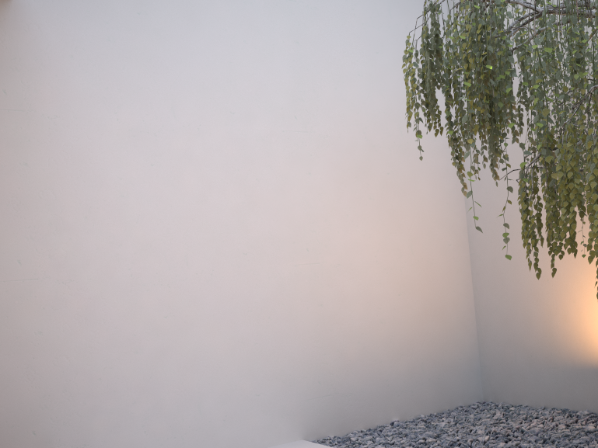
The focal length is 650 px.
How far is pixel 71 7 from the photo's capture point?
4.16 meters

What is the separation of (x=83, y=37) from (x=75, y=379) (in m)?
1.86

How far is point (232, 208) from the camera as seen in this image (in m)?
4.30

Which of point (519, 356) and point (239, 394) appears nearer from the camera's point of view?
point (239, 394)

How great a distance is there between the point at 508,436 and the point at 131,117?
9.26 feet

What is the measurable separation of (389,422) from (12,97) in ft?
9.52

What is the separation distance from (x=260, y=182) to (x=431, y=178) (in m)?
1.31

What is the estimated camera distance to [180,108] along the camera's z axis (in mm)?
4288

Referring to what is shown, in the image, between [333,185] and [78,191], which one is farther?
[333,185]

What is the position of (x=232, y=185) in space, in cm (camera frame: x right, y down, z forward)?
(-39, -22, 432)

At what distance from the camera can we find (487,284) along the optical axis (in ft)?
15.5

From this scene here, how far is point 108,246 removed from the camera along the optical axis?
400 centimetres

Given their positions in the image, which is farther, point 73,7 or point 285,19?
point 285,19

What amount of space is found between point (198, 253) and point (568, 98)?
8.45ft

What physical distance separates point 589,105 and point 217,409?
2881 mm

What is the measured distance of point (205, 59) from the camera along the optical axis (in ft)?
14.4

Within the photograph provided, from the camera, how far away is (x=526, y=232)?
91.2 inches

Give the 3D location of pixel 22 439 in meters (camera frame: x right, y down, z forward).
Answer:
(-1.34, 1.10, 3.69)

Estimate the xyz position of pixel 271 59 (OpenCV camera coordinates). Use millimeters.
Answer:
(-169, -1053, 4565)

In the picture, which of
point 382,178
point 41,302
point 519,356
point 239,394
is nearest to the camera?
point 41,302

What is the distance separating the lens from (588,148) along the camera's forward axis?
1.97m

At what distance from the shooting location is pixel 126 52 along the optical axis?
13.9 ft

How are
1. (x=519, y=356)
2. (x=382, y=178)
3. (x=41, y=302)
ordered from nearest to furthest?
(x=41, y=302) < (x=519, y=356) < (x=382, y=178)
